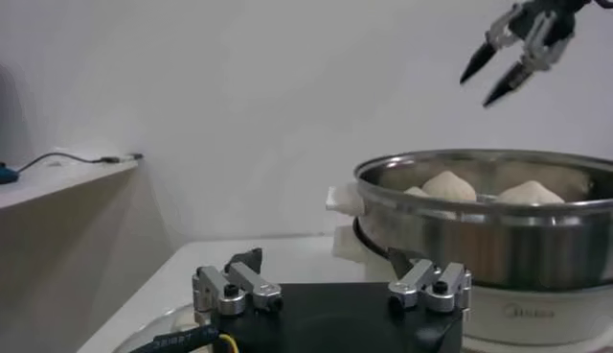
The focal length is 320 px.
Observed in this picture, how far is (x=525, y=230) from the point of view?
0.788 feet

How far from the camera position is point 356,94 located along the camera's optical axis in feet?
2.22

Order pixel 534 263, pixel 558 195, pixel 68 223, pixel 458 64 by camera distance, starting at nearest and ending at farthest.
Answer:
pixel 534 263 < pixel 558 195 < pixel 458 64 < pixel 68 223

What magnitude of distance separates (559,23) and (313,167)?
0.48 meters

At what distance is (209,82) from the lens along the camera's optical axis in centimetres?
68.1

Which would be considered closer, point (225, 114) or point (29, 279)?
point (225, 114)

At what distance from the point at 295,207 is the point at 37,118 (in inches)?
24.67

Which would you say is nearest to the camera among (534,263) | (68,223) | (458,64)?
(534,263)

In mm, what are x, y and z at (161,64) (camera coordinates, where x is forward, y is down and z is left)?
(675, -247, 320)

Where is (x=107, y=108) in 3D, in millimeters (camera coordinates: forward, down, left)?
(703, -159, 455)

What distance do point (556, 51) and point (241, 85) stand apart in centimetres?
54.1

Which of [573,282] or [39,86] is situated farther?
[39,86]

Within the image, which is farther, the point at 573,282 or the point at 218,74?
the point at 218,74

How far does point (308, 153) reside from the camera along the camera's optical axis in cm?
71.2

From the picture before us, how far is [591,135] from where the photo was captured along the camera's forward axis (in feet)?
2.20

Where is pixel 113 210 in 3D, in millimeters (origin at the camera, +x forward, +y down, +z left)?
(756, 75, 475)

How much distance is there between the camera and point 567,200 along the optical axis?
1.256 ft

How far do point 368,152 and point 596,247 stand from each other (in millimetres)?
490

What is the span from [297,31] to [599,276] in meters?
0.61

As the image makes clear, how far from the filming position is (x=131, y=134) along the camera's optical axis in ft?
2.35

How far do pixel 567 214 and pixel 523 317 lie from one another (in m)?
0.09

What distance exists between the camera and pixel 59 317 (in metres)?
0.83

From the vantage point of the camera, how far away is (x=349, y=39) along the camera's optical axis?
25.59 inches
